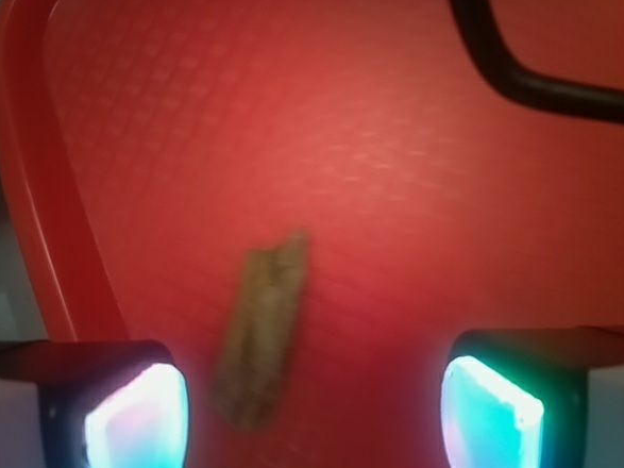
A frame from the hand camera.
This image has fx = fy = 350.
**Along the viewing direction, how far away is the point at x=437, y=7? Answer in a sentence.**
That's 12.8 centimeters.

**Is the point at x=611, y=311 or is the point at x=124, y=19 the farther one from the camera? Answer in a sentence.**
My answer is the point at x=124, y=19.

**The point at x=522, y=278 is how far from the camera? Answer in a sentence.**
The point at x=522, y=278 sits about 12.1 centimeters away.

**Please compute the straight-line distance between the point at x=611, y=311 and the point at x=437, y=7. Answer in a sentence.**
They're about 12.8 centimeters apart.

